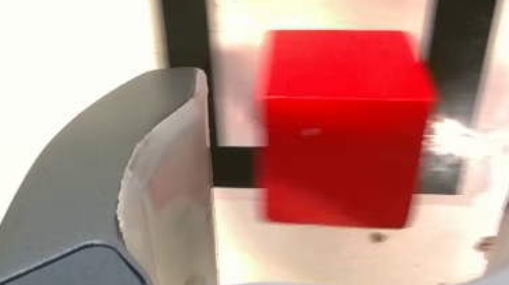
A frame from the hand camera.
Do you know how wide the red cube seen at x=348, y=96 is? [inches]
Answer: 1.5 inches
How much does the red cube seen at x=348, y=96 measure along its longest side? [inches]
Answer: 2.1 inches
